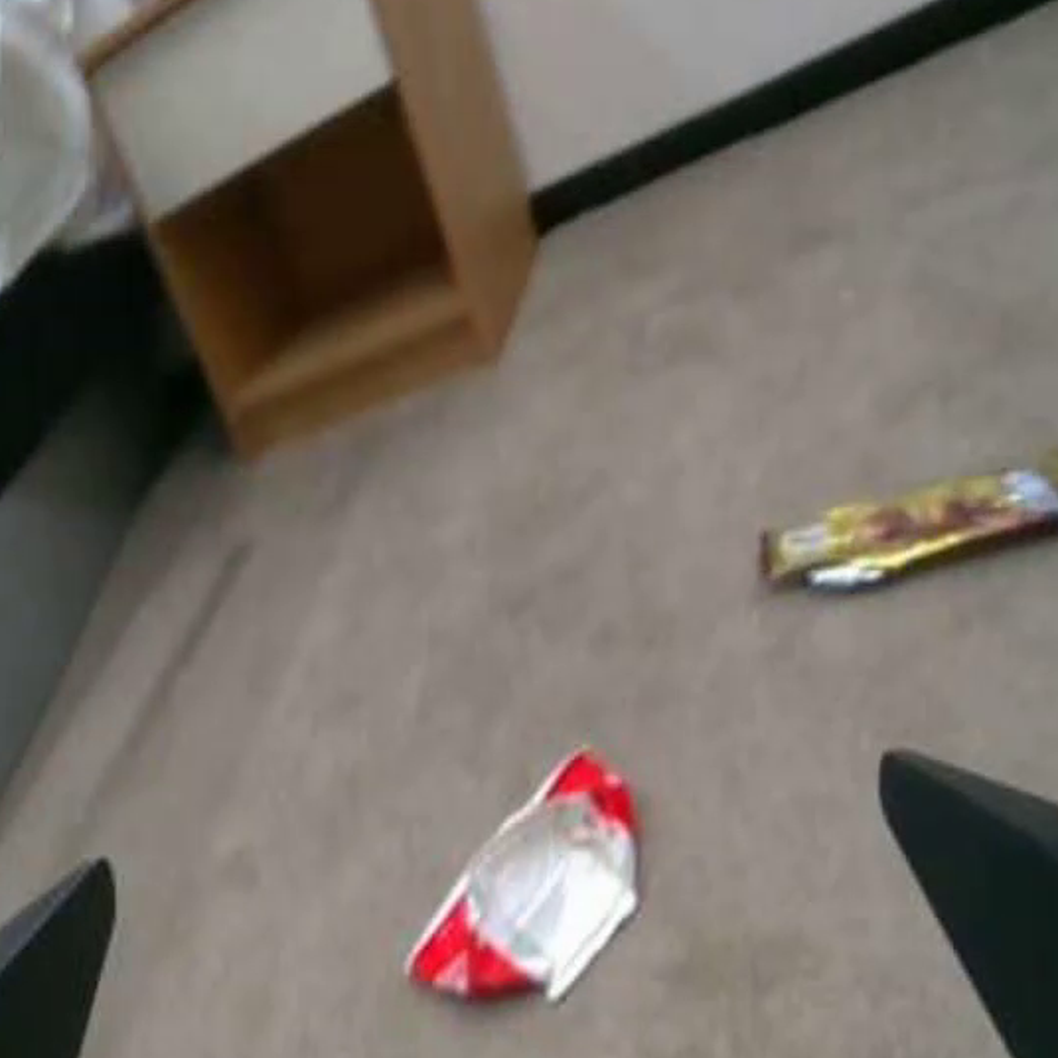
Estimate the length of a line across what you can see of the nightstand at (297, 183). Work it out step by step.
Physical size ≈ 48.6 cm
Opposite edges: (150, 238), (503, 107)
Size in the image = √((503 − 150)² + (238 − 107)²) = 377 px
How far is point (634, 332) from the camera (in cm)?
106.9
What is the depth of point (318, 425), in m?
1.32
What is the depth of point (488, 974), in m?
0.56
